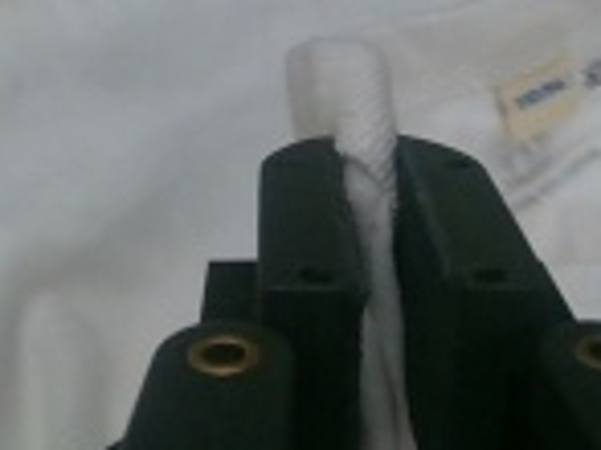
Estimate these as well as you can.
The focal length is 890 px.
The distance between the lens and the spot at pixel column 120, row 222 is 16 centimetres.
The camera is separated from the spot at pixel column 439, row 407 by 8 centimetres.
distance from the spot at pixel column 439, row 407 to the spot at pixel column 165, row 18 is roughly 12 centimetres
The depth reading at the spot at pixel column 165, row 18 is 17 centimetres.
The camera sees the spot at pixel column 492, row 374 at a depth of 8 centimetres.
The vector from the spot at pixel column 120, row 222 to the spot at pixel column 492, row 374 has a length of 9 centimetres.
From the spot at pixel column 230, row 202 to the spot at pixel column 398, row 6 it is 6 centimetres.
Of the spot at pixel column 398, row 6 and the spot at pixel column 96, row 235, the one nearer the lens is the spot at pixel column 96, row 235.
